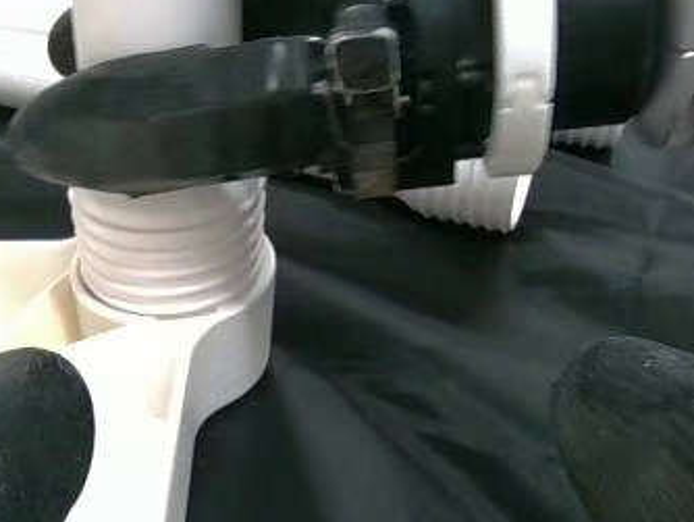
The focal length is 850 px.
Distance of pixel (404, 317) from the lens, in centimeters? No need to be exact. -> That's 27cm.
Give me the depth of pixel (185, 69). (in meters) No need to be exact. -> It's roughly 0.16m from the lens.
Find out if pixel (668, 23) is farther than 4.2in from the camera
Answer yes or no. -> yes
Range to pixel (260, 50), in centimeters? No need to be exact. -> 16cm.
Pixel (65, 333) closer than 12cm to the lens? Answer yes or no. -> no
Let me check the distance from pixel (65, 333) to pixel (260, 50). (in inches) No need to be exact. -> I'd say 4in.
